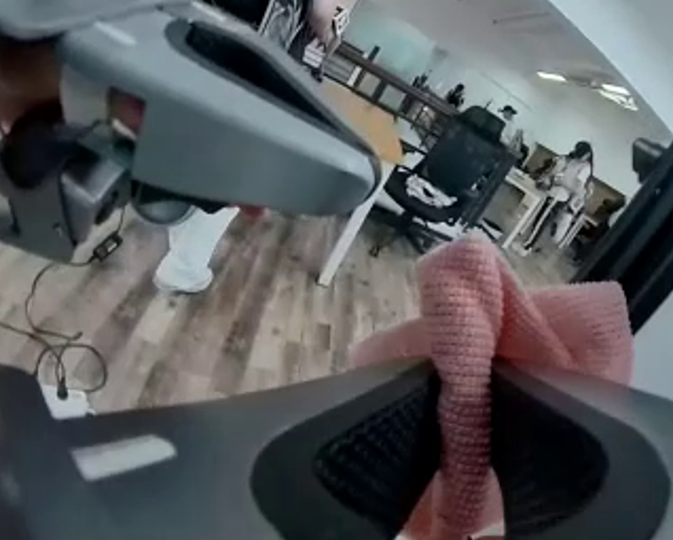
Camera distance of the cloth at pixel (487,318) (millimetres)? Looks like 94 millimetres.
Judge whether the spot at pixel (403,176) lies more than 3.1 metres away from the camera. No.
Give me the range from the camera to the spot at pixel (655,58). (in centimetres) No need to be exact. Depth: 143 centimetres.
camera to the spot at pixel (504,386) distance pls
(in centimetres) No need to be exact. It's roughly 9 centimetres from the lens.
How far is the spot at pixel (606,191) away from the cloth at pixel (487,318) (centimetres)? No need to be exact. Approximately 542 centimetres.
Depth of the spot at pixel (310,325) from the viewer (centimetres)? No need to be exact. About 142 centimetres from the camera.
